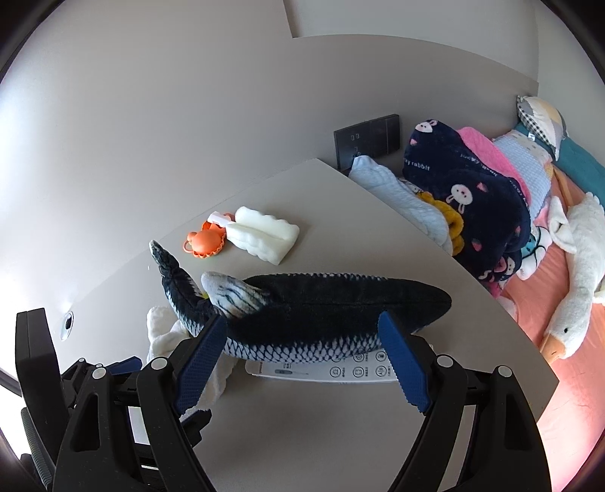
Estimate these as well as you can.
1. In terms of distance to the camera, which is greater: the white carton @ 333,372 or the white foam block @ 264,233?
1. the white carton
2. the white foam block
2
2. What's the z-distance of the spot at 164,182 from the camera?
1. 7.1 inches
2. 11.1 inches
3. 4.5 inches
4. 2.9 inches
2
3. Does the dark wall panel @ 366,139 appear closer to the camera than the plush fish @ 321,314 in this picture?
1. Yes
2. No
2
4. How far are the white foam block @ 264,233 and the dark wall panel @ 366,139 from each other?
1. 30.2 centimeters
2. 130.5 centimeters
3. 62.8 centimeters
1
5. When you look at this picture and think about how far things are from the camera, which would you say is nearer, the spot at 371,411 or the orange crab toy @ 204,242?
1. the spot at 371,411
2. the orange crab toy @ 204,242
1
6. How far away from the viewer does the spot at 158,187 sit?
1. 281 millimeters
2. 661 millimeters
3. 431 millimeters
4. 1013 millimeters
1
